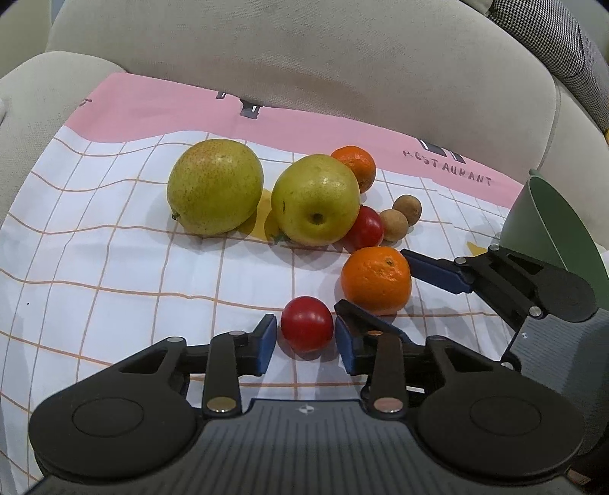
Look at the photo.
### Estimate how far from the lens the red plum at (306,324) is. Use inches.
Close to 5.5 in.

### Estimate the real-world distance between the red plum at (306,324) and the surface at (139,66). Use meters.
They're about 0.424 m apart.

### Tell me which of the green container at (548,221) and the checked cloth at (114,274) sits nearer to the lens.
Pretty sure it's the checked cloth.

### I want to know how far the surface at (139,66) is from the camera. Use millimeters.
The surface at (139,66) sits about 295 mm away.

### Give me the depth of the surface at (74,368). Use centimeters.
I'd estimate 11.7 cm.

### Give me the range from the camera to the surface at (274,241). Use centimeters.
Roughly 20.0 cm.

